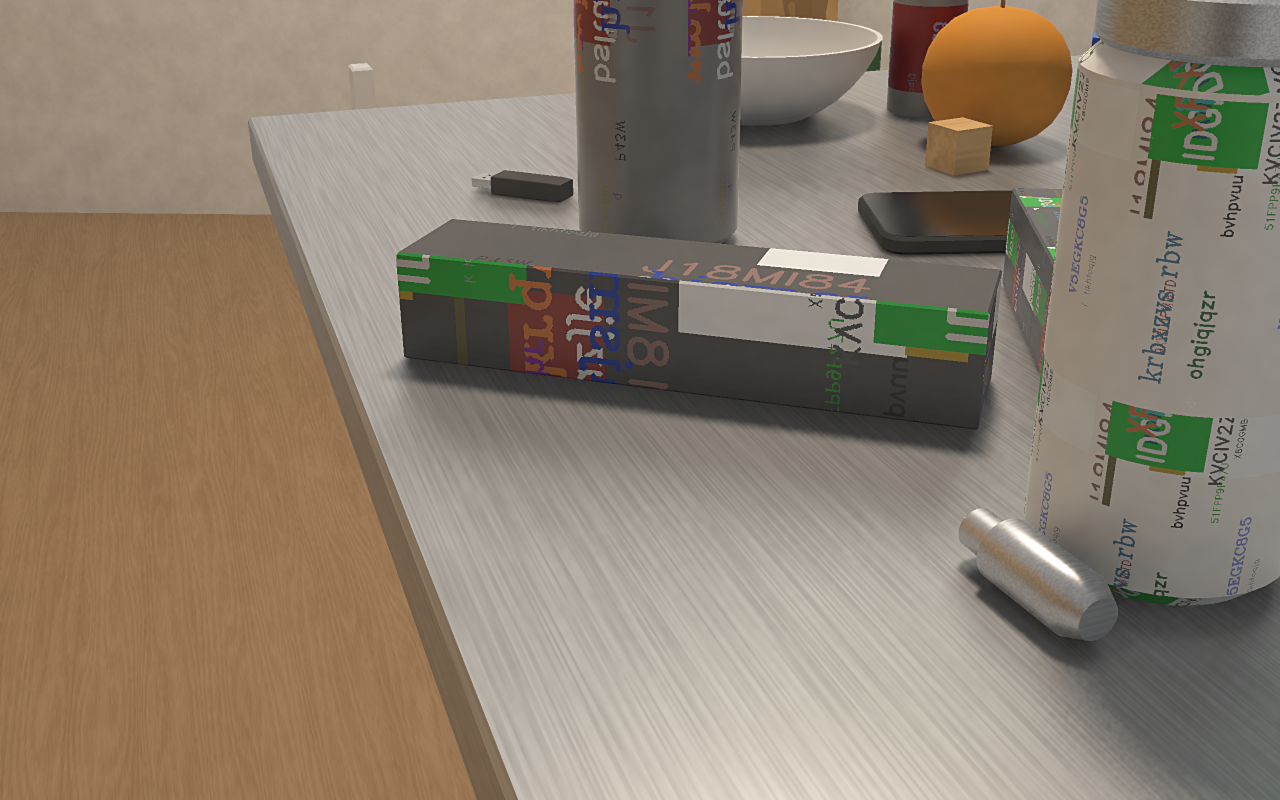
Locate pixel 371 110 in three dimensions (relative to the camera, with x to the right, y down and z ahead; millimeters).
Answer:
(-173, -187, 888)

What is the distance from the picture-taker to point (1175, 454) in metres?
0.323

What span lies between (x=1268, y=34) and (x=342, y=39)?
3.114 metres

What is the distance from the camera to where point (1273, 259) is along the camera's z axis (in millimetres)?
301

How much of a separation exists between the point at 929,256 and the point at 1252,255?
303 millimetres

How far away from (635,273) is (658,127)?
13.6cm

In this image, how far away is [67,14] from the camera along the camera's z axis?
10.514 ft

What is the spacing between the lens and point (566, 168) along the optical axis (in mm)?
748

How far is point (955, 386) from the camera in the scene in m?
0.435

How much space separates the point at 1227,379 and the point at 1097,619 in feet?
0.206

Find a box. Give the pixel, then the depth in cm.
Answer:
(705, 318), 45.4 cm

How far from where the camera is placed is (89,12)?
320.0 centimetres

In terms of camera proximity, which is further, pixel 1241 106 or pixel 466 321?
pixel 466 321

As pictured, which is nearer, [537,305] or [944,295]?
[944,295]

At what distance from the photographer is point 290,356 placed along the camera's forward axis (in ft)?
8.277

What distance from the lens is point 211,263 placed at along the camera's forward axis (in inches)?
119.13

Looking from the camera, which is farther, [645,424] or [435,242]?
[435,242]

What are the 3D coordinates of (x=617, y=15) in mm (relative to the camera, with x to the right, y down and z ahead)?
(-9, -156, 560)
